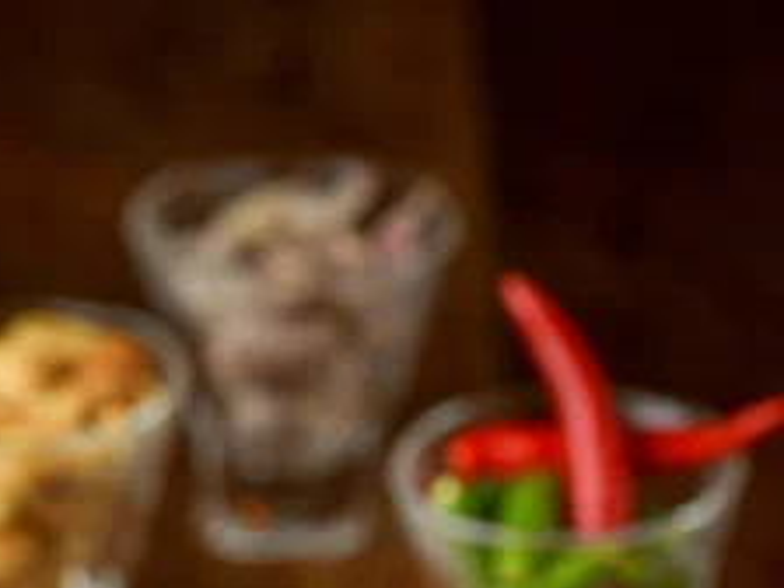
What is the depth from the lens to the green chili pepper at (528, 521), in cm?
113.9
